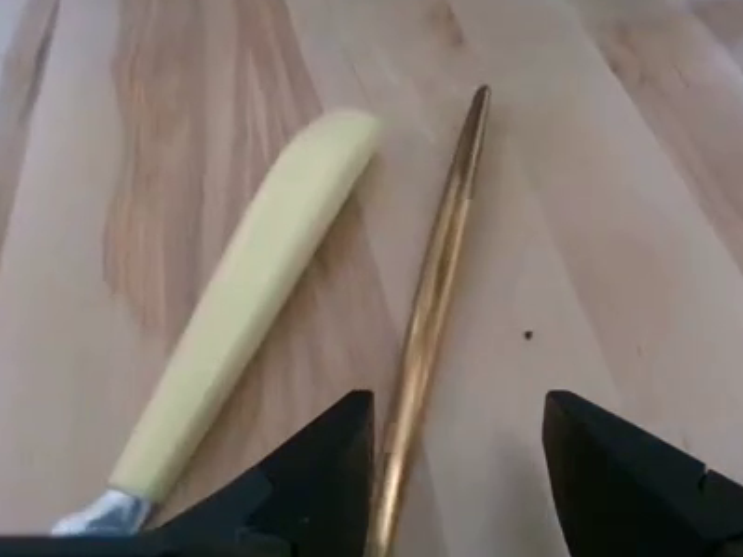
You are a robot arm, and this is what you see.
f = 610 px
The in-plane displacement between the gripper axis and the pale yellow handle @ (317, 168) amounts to 3.2 cm left and 3.8 cm up.
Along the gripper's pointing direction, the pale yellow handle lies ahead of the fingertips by 5.0 cm.
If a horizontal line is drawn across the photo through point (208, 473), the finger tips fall above it.
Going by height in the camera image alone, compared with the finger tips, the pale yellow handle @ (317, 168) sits higher.
